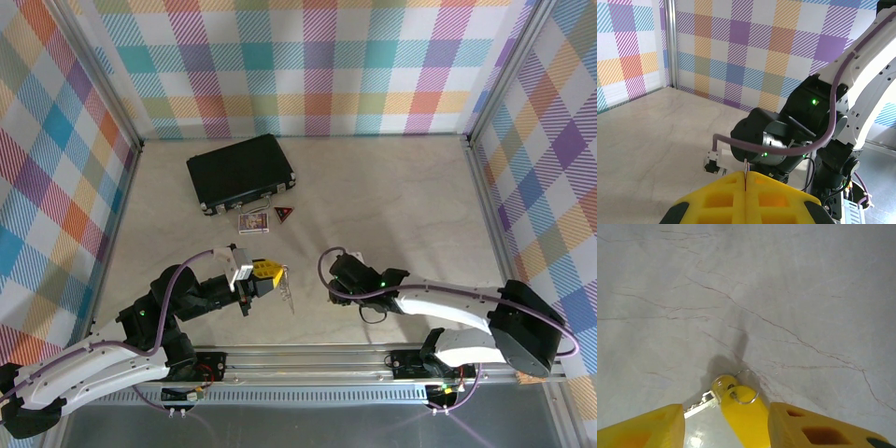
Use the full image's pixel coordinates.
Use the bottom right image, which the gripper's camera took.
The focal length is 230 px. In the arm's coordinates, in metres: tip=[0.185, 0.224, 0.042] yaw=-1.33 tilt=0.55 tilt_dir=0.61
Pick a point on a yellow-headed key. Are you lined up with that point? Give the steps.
Yellow-headed key: at (745, 422)
Going straight down, the gripper lands at: (736, 399)
Gap right in the picture ≈ 0.004 m
Gap up in the picture ≈ -0.012 m
Picture right, in the arm's axes = (cos(yaw), sin(yaw)) = (cos(-1.33), sin(-1.33)) = (0.238, -0.971)
Picture up, in the arm's axes = (-sin(yaw), cos(yaw)) = (0.971, 0.238)
Move = gap right · picture right + gap up · picture up = 0.004 · (0.238, -0.971) + (-0.012) · (0.971, 0.238) = (-0.011, -0.007) m
Target = tip + move = (0.185, 0.224) + (-0.011, -0.007) = (0.174, 0.217) m
Distance to move = √((-0.011)² + (-0.007)²) = 0.013 m
Lined up (within 0.02 m)? 0.013 < 0.02, so yes
